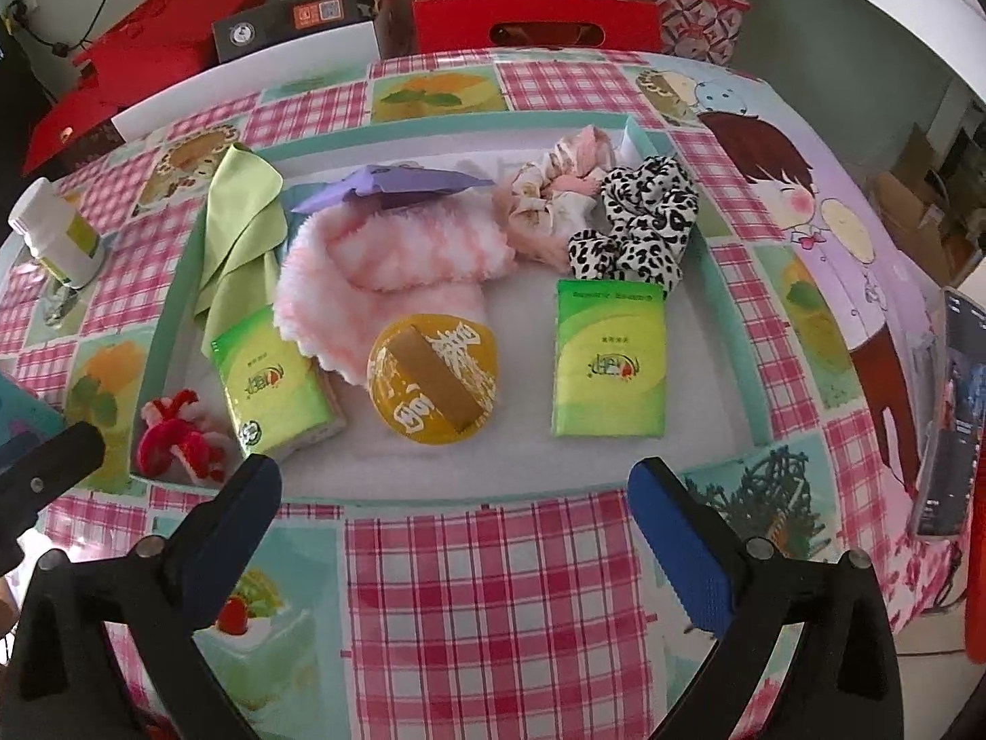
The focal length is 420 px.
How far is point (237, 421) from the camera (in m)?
0.163
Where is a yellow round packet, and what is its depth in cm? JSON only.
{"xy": [433, 371], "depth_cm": 15.3}
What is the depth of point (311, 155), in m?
0.263
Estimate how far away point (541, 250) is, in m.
0.202
